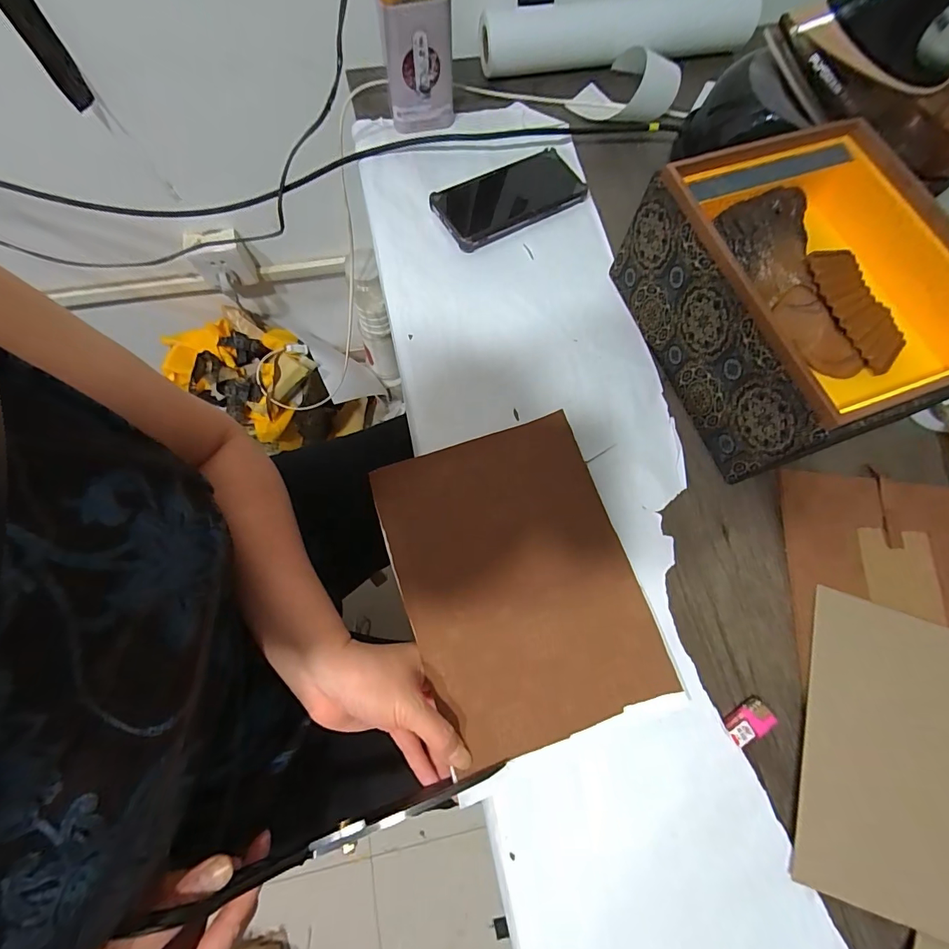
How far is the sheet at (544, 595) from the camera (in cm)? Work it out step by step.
Edges: (453, 446), (572, 734)
Physical size parallel to the image plane ≈ 26.4 cm
Size in pixels = √((572 − 453)² + (734 − 446)²) = 312 px
Focal length ≈ 430 px
Depth = focal length × physical size / size in pixels = 430 × 26.4 / 312 = 36.4 cm
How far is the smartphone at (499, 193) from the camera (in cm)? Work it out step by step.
Edges: (444, 227), (572, 169)
Physical size parallel to the image plane ≈ 15.6 cm
Size in pixels = √((572 − 444)² + (227 − 169)²) = 141 px
Depth = focal length × physical size / size in pixels = 430 × 15.6 / 141 = 47.6 cm
